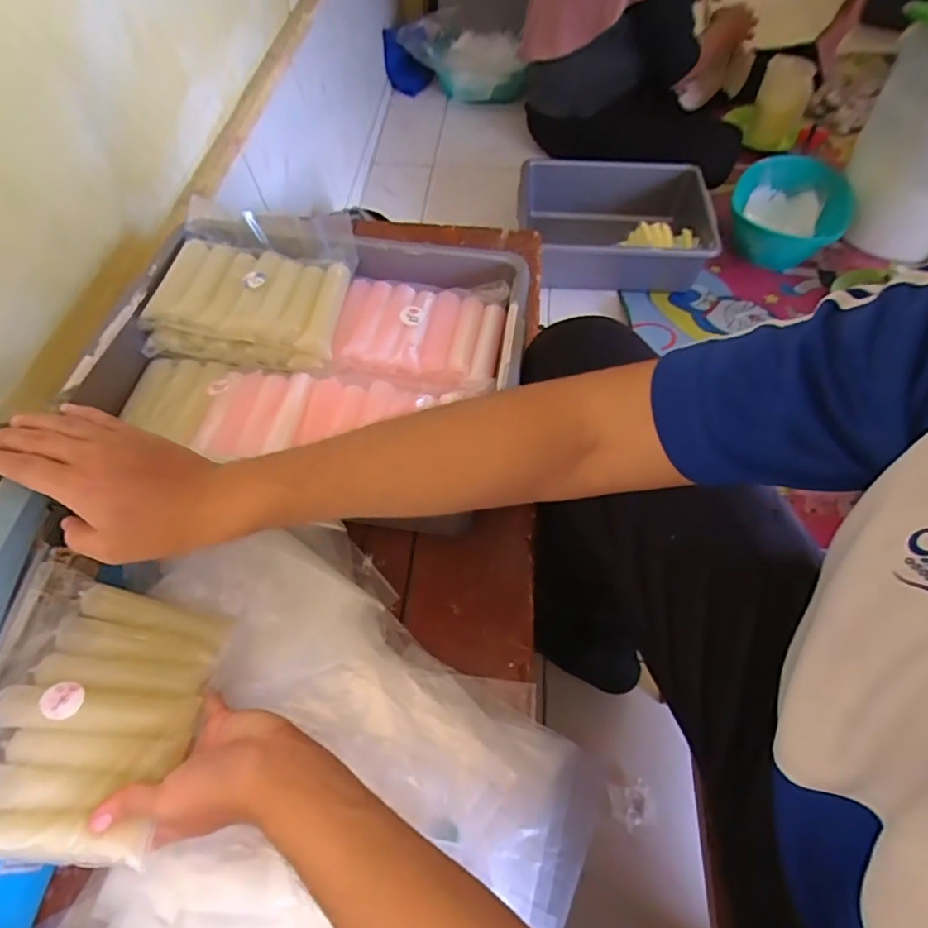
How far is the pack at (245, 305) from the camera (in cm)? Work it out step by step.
Opposite edges: (152, 294), (337, 323)
Physical span: about 19.1 cm
Span in the image = sqrt((337 - 152)^2 + (323 - 294)^2) = 187 px
Focal length: about 570 px
Distance = focal length * physical span / span in the image = 570 * 19.1 / 187 = 58.2 cm
